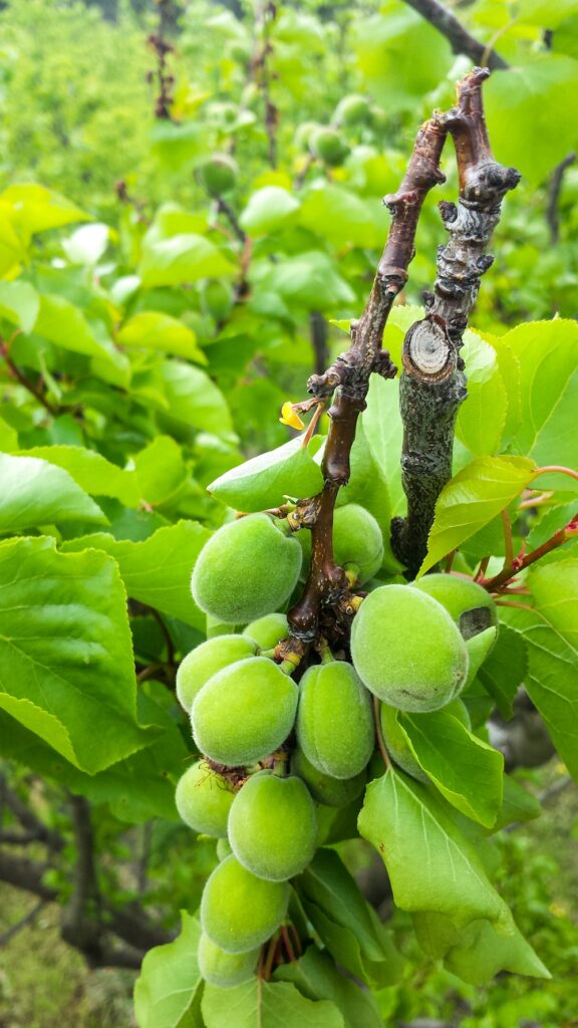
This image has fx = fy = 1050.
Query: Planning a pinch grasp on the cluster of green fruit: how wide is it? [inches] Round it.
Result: 3
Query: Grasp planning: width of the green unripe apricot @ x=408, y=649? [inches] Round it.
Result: 1
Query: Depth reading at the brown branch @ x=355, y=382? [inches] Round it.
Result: 10
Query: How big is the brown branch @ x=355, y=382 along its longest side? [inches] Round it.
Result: 5
